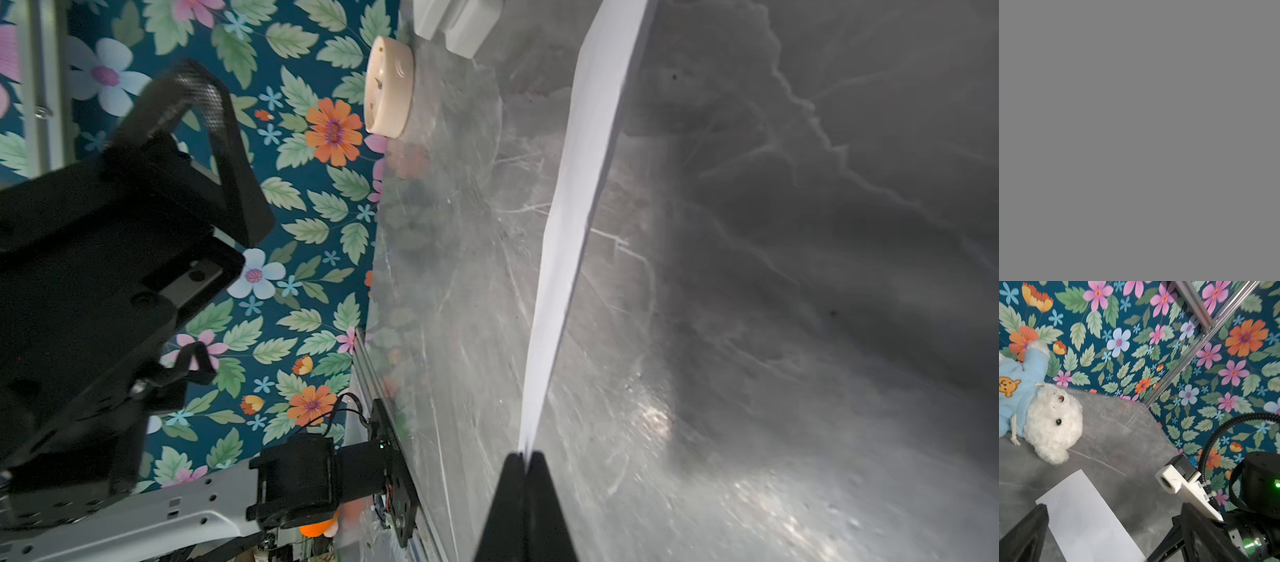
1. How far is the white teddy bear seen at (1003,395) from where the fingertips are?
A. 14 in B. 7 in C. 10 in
C. 10 in
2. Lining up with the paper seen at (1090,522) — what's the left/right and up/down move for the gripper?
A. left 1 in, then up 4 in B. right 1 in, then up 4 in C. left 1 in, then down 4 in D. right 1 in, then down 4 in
C. left 1 in, then down 4 in
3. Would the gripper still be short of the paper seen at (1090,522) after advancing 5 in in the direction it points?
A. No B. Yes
A. No
